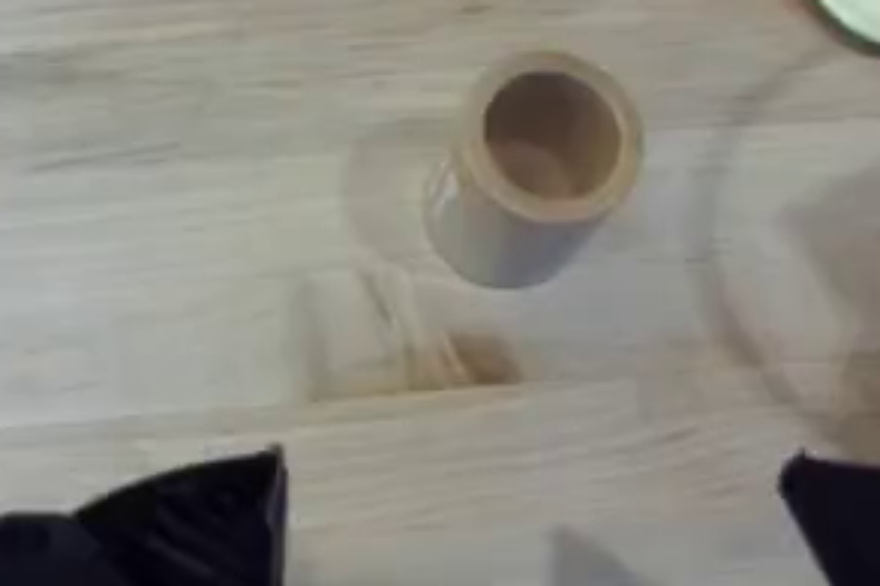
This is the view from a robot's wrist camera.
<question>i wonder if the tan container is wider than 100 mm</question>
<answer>No</answer>
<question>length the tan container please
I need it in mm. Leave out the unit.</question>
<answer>76</answer>
